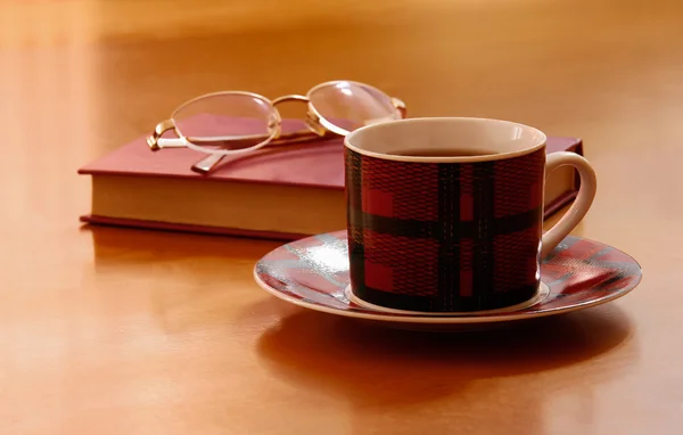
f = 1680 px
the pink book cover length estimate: 8.9 inches
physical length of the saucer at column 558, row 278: 5.6 inches
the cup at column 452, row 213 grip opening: 3.5 inches
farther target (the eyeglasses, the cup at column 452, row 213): The eyeglasses
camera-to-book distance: 28.7 inches
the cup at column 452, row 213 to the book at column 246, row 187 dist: 6.3 inches
